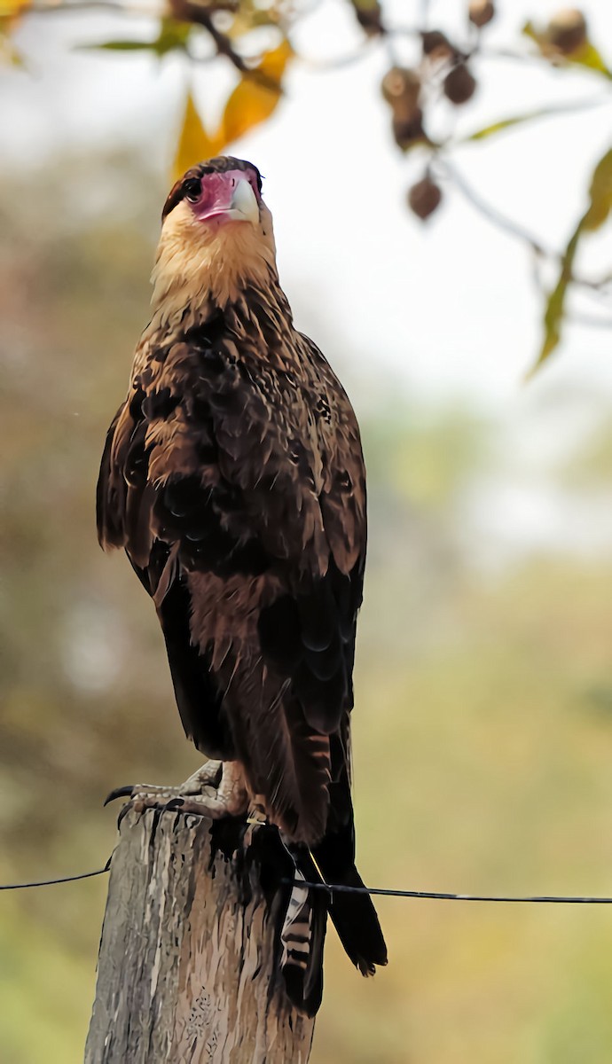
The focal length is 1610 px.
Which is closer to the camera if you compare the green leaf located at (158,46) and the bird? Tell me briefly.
It's the green leaf.
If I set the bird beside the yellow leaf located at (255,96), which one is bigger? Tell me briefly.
In real life, the bird.
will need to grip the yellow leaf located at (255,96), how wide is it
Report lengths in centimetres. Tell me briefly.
That'd be about 2.8 centimetres.
